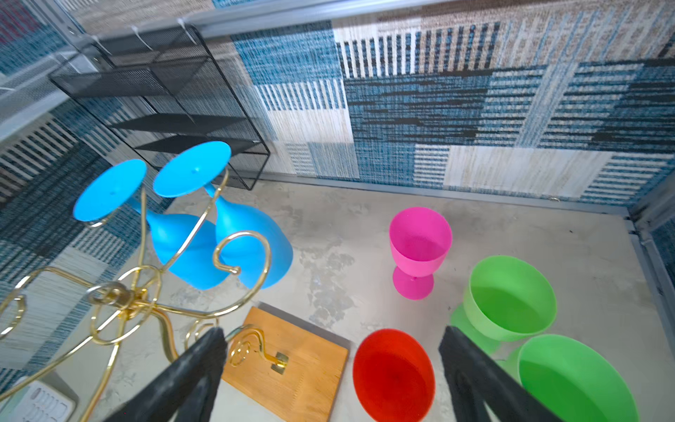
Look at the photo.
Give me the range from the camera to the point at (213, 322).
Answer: 47.9cm
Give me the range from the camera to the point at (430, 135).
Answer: 49.4cm
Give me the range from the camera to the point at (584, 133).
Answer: 39.8cm
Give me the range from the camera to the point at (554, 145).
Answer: 42.9cm
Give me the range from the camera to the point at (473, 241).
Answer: 47.7cm
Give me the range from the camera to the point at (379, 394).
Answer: 26.2cm
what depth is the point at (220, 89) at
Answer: 57.1cm
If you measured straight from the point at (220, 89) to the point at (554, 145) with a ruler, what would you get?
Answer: 70.5cm
